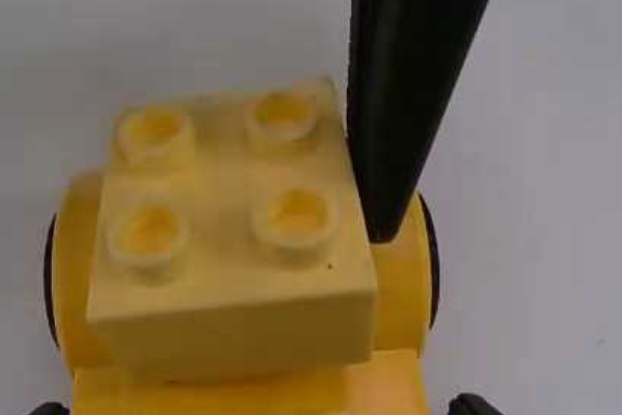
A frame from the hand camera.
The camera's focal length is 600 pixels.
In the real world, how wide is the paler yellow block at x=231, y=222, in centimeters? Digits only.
3.1
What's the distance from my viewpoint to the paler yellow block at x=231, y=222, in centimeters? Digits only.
7.0
